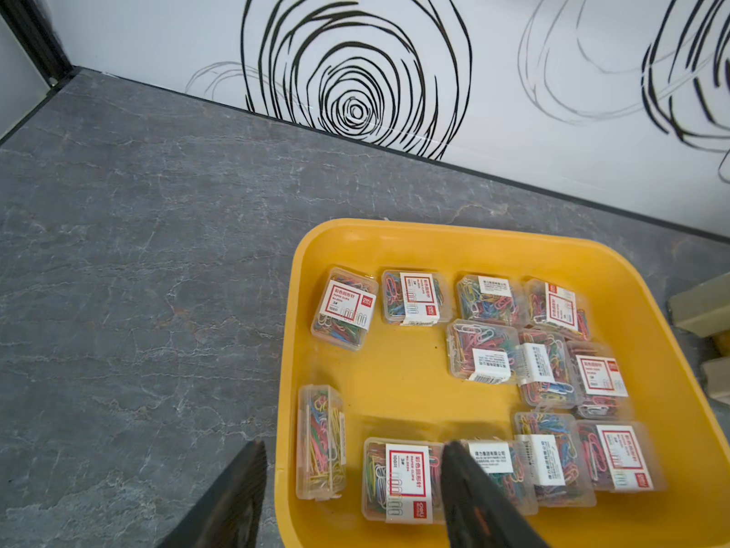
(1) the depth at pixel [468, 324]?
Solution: Maybe 0.309 metres.
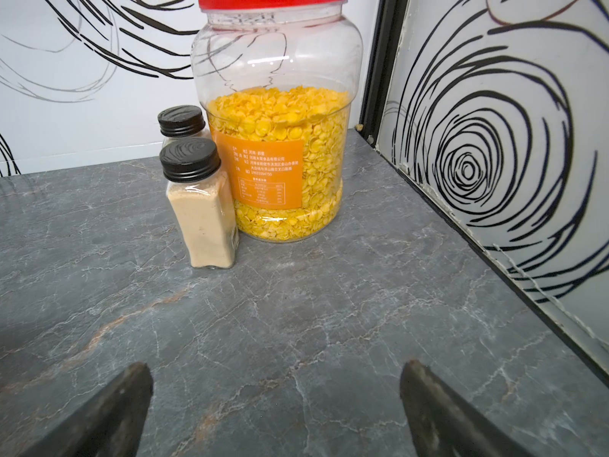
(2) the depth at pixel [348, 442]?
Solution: Maybe 0.154 metres.
